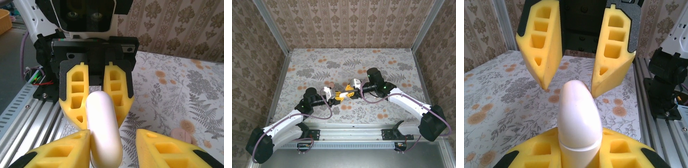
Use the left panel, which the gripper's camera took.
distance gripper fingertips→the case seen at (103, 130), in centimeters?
1.0
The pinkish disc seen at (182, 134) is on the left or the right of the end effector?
right
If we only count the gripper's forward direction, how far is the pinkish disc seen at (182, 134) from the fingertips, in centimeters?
17.4
